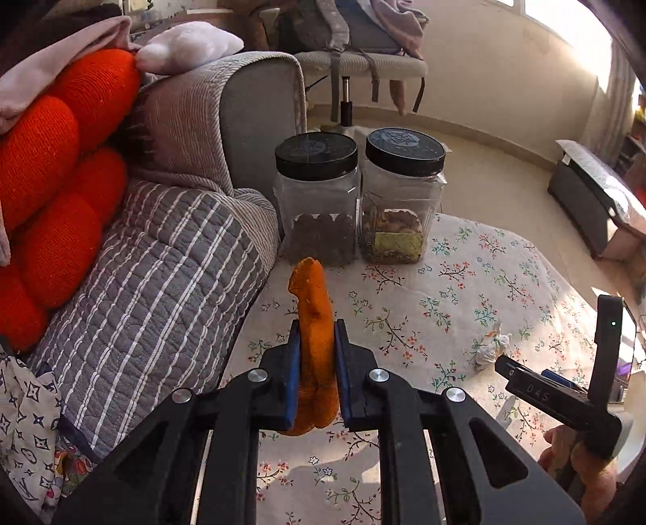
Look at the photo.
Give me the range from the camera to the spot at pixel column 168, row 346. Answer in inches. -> 7.1
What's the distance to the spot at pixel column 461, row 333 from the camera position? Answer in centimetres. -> 26.8
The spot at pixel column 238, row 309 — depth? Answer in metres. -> 0.290
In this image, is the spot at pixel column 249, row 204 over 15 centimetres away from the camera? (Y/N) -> Y.
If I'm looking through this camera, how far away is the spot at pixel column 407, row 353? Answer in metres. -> 0.261
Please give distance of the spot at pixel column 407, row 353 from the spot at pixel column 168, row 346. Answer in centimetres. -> 24.8
